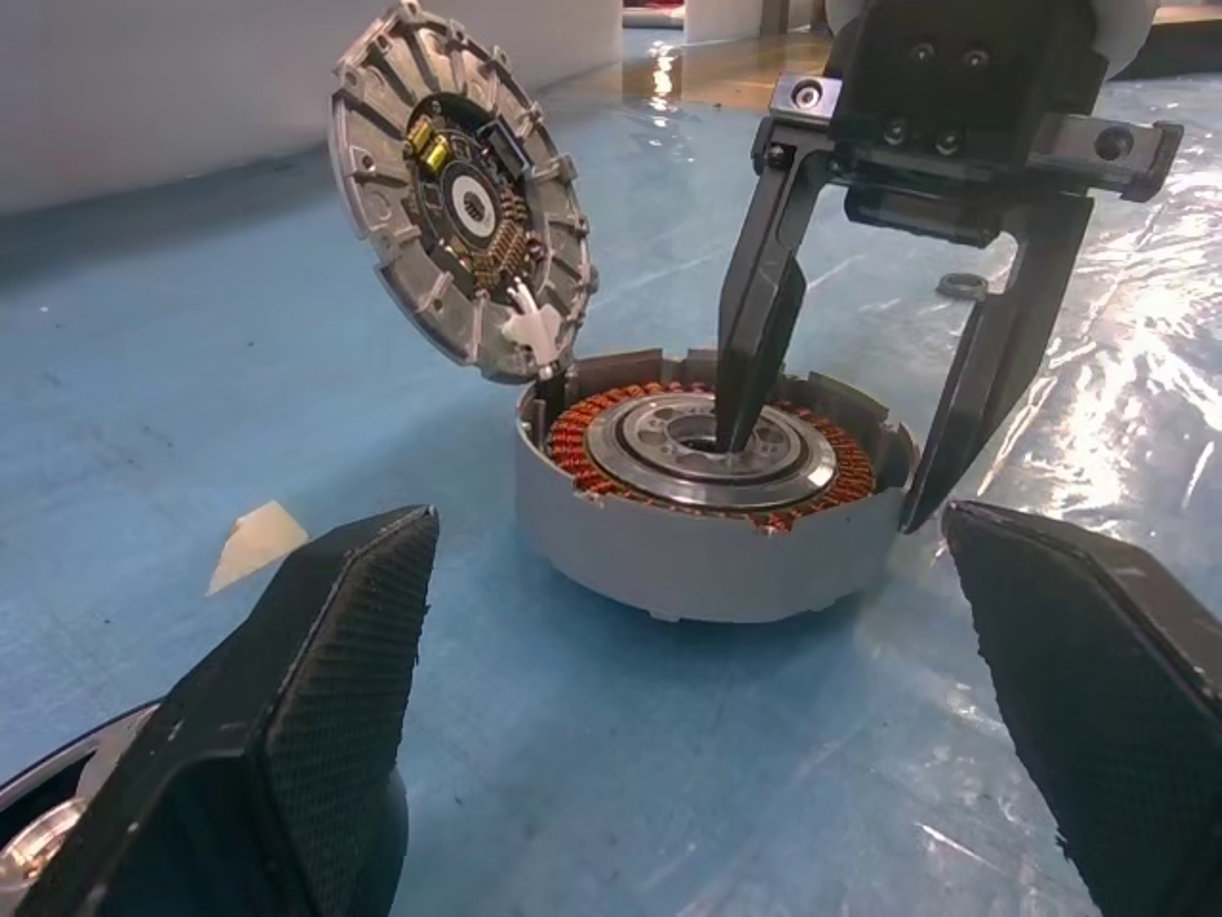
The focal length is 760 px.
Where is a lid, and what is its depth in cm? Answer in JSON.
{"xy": [451, 172], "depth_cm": 15.8}
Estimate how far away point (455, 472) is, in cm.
22.7
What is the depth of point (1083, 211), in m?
0.15
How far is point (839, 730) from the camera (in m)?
0.15
